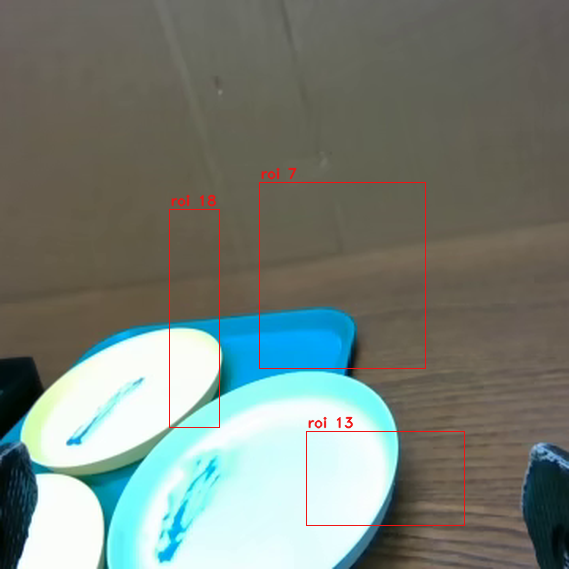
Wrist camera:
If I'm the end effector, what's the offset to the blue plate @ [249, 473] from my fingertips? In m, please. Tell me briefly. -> Looks like 0.020m left, 0.186m down and 0.186m forward.
